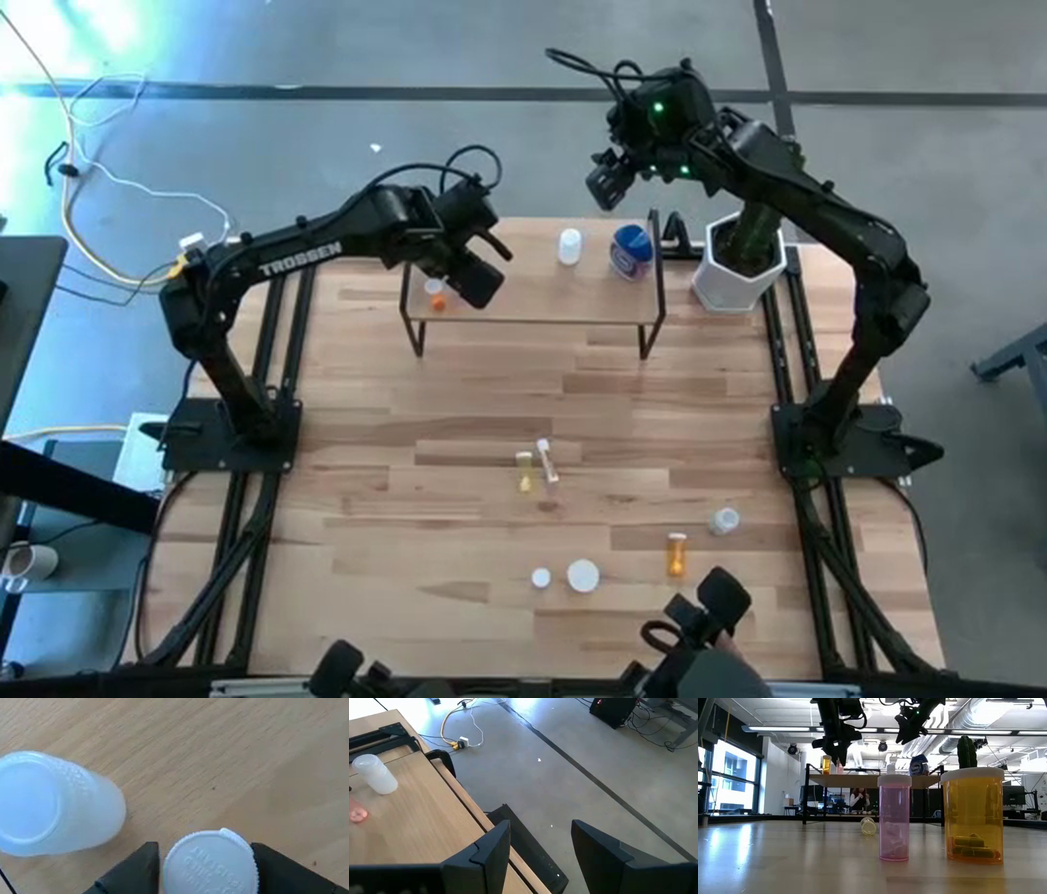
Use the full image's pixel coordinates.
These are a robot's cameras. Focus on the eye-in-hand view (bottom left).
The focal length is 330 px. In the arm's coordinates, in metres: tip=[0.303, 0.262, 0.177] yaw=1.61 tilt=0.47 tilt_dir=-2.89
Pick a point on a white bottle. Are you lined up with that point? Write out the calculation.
White bottle: pixel (44, 806)
Going straight down, the gripper lands at: (210, 859)
Error right in the picture ≈ -0.047 m
Error up in the picture ≈ 0.016 m
Picture right, in the arm's axes = (cos(yaw), sin(yaw)) = (cos(1.61), sin(1.61)) = (-0.039, 0.999)
Picture up, in the arm's axes = (-sin(yaw), cos(yaw)) = (-0.999, -0.039)
Move = error right × picture right + error up × picture up = -0.047 × (-0.039, 0.999) + 0.016 × (-0.999, -0.039) = (-0.014, -0.048) m
New position = tip + move = (0.303, 0.262) + (-0.014, -0.048) = (0.289, 0.214) m
Length of the move = √((-0.014)² + (-0.048)²) = 0.050 m
Lined up (within 0.02 m)? 0.050 ≥ 0.02, so no
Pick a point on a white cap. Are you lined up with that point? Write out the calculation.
White cap: pixel (207, 878)
Going straight down, the gripper lands at: (210, 859)
Error right in the picture ≈ 0.000 m
Error up in the picture ≈ -0.004 m
Picture right, in the arm's axes = (cos(yaw), sin(yaw)) = (cos(1.61), sin(1.61)) = (-0.039, 0.999)
Picture up, in the arm's axes = (-sin(yaw), cos(yaw)) = (-0.999, -0.039)
Move = error right × picture right + error up × picture up = 0.000 × (-0.039, 0.999) + (-0.004) × (-0.999, -0.039) = (0.004, 0.000) m
New position = tip + move = (0.303, 0.262) + (0.004, 0.000) = (0.307, 0.262) m
Length of the move = √(0.004² + 0.000²) = 0.004 m
Lined up (within 0.02 m)? 0.004 < 0.02, so yes
